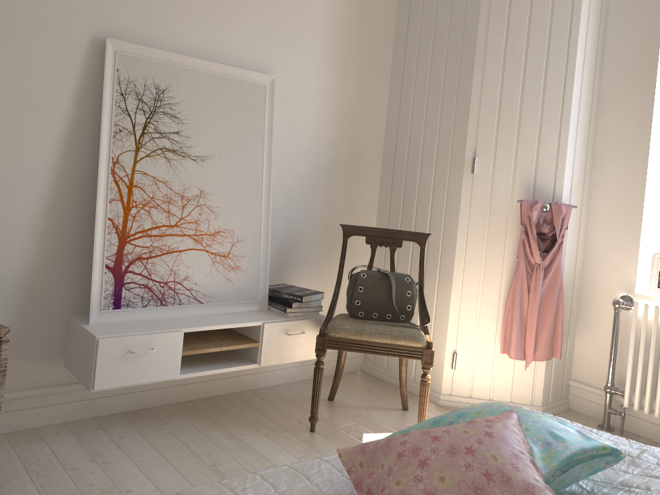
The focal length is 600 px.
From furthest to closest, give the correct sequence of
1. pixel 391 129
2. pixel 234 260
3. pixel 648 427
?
pixel 391 129 > pixel 648 427 > pixel 234 260

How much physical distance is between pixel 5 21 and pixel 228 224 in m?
1.23

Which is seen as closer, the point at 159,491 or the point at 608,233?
the point at 159,491

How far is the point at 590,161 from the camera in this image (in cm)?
321

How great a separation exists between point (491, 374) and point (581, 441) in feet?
6.37

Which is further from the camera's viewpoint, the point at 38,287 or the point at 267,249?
the point at 267,249

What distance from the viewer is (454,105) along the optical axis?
10.3 ft

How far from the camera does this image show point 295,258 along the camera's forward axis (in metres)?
3.24

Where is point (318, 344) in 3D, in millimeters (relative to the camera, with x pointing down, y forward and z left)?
(425, 2700, 52)

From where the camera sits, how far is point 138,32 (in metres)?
2.50

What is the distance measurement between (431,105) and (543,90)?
59 cm

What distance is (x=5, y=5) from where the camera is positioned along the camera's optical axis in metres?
2.17

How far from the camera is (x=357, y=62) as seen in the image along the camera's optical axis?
10.9 ft

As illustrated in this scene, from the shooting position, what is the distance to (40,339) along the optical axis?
2471 mm

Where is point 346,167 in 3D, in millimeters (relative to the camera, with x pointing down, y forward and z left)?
(-457, 3376, -95)

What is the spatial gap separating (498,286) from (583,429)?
1530 mm

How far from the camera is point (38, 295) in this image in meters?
2.43

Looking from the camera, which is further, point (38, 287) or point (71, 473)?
point (38, 287)

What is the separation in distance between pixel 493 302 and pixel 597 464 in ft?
6.10

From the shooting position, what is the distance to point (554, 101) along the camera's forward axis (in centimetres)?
302

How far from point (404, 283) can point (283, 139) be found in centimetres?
97

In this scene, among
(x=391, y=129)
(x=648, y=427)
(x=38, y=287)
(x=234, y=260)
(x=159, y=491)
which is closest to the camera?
(x=159, y=491)

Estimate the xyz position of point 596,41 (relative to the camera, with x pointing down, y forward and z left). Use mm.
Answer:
(-1102, 3096, -1435)
